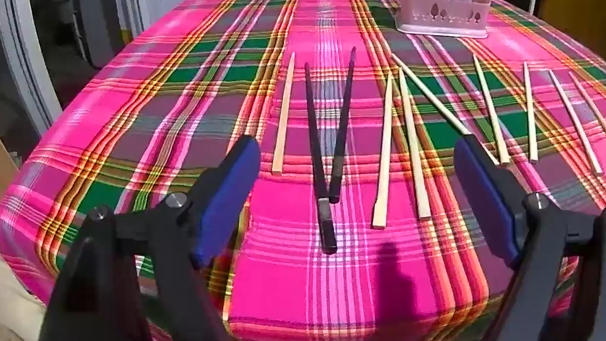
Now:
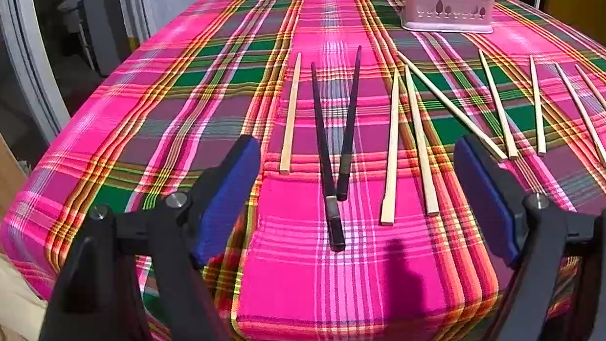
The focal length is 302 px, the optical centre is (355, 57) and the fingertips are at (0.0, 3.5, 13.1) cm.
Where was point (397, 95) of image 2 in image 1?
[390, 98]
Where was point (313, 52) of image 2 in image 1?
[307, 52]
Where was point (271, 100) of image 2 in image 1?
[264, 99]
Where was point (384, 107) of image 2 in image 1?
[378, 109]
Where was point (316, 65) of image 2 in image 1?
[310, 65]
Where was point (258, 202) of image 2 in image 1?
[251, 202]
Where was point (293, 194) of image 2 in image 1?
[285, 195]
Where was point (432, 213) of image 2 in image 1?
[424, 217]
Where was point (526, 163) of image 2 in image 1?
[518, 170]
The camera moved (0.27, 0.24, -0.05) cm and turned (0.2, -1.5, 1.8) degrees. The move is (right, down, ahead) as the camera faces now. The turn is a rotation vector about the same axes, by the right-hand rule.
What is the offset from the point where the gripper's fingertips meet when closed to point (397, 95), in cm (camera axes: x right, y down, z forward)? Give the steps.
Match in image 1: (390, 98)
Lens distortion: small
With the camera's turn undone = (390, 98) rotated by (-0.2, 1.5, -1.8) degrees = (399, 98)
Parallax in y = 98 - 95 = 3 px, too small to triangulate
Depth by eye ≈ 28.3 cm
Right of the camera = (x - centre x) * depth / focal length = (397 - 355) * 28.3 / 302 = 3.9 cm
Down from the camera = (y - centre y) * depth / focal length = (95 - 57) * 28.3 / 302 = 3.6 cm
Offset = (right, down, depth) - fingertips = (3.9, 3.6, 28.3) - (0.0, 3.5, 13.1) = (3.9, 0.1, 15.2) cm
Between the fingers? no
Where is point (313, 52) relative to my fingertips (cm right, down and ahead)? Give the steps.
Match in image 1: (307, 52)
Lens distortion: small
With the camera's turn undone = (307, 52) rotated by (-0.2, 1.5, -1.8) degrees = (315, 54)
Parallax in x = 315 - 313 = 2 px, too small to triangulate
Depth by eye ≈ 37.6 cm
Right of the camera = (x - centre x) * depth / focal length = (313 - 355) * 37.6 / 302 = -5.2 cm
Down from the camera = (y - centre y) * depth / focal length = (52 - 57) * 37.6 / 302 = -0.6 cm
Offset = (right, down, depth) - fingertips = (-5.2, -0.6, 37.6) - (0.0, 3.5, 13.1) = (-5.2, -4.1, 24.5) cm
Between the fingers? no
